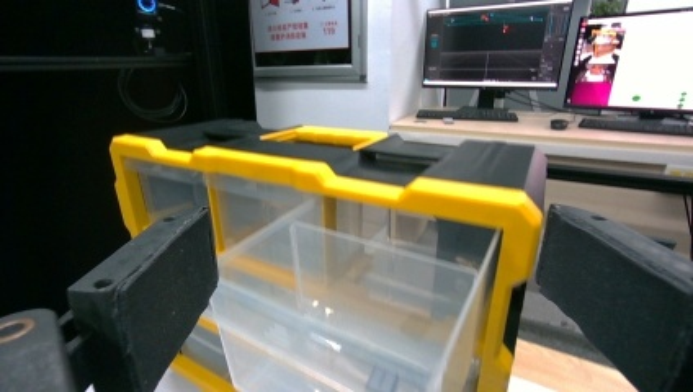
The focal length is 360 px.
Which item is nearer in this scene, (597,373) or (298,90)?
(597,373)

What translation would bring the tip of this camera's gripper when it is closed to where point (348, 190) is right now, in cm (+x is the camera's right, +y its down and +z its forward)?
(-0.7, -1.0, 11.7)

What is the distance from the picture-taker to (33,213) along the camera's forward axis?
3.855 ft

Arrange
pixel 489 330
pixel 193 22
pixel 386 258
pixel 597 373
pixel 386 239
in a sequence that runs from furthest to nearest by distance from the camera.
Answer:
pixel 193 22 > pixel 597 373 > pixel 386 239 > pixel 489 330 > pixel 386 258

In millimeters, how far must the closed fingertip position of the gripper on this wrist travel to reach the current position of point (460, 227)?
113

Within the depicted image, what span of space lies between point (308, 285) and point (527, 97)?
1814 millimetres

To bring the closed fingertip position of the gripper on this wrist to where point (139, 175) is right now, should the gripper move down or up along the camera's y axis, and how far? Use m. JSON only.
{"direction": "up", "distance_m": 0.028}

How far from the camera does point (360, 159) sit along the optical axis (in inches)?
11.13

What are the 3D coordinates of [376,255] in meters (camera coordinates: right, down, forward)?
(0.017, 0.033, 0.195)

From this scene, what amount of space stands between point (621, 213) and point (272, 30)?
156.4 cm

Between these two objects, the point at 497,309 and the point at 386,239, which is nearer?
the point at 497,309

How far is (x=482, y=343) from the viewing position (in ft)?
0.720

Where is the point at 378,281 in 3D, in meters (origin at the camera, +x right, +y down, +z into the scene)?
(0.018, 0.049, 0.201)

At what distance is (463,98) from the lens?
6.966 feet

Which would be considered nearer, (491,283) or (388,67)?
(491,283)

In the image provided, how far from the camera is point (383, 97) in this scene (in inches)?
56.43

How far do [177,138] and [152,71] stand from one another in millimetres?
1277

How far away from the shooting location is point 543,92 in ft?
5.396

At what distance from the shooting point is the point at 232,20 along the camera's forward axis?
57.35 inches

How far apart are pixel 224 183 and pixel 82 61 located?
120.4 cm

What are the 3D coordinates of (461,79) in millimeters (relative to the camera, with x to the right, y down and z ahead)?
(546, -549, 1668)

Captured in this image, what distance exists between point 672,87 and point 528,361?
1.389 m

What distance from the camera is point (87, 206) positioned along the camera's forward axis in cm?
131.1

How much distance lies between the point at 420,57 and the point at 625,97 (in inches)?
33.16

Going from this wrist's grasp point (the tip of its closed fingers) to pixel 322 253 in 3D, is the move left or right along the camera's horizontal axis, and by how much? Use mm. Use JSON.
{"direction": "left", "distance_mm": 23}

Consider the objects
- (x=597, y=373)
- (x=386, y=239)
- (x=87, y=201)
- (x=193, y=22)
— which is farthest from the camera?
(x=193, y=22)

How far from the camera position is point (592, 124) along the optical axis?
4.396ft
